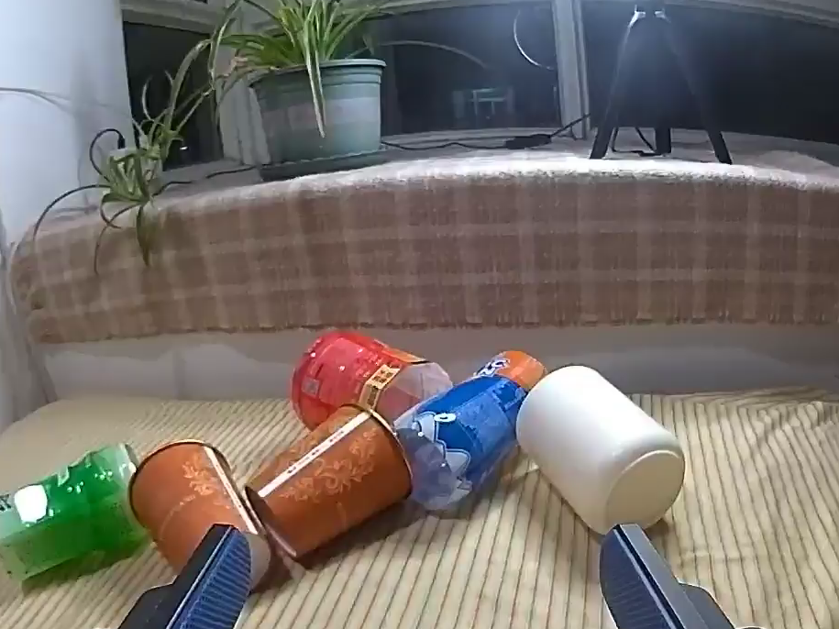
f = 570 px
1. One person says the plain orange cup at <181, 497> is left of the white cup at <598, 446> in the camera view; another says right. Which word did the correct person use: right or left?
left
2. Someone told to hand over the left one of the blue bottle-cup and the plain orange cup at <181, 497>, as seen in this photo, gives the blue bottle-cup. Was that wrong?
yes
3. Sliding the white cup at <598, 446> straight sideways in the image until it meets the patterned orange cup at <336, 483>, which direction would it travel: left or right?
left
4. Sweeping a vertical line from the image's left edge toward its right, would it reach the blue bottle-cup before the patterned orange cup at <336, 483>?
no
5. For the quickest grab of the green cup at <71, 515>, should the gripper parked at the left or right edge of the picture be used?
left
